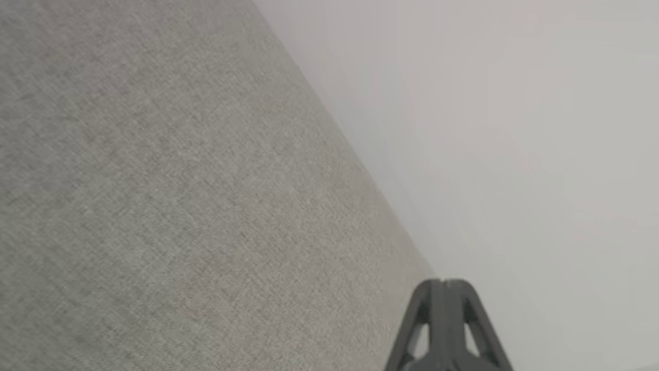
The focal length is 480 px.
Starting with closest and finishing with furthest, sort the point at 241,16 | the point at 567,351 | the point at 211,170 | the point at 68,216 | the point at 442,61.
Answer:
the point at 68,216 → the point at 211,170 → the point at 241,16 → the point at 442,61 → the point at 567,351

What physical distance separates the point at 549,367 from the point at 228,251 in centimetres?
71.7

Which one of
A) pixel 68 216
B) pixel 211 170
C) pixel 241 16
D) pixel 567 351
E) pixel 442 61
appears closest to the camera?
pixel 68 216

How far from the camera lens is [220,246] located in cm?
24.9

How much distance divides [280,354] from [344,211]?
0.144m

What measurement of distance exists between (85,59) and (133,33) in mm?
41

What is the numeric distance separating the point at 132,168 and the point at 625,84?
0.500m

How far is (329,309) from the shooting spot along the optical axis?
0.964 feet

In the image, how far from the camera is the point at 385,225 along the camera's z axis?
423 mm

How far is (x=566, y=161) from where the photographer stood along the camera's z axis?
56.7 cm

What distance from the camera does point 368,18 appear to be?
0.554 meters

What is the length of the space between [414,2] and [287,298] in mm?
387

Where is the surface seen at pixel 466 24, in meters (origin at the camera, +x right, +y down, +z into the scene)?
(0.149, -0.178, 0.528)

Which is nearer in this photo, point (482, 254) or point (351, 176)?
point (351, 176)

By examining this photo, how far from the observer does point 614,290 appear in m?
0.645

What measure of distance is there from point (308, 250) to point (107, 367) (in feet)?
0.458

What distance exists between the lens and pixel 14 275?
0.176m

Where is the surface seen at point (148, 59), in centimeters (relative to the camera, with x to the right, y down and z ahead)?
(-8.8, -6.2, 27.4)

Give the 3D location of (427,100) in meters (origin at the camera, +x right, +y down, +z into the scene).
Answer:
(0.116, -0.103, 0.583)

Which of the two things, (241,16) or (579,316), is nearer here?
(241,16)

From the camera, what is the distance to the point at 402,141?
2.026ft

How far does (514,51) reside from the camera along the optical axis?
1.722 feet

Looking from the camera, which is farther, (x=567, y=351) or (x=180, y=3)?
(x=567, y=351)
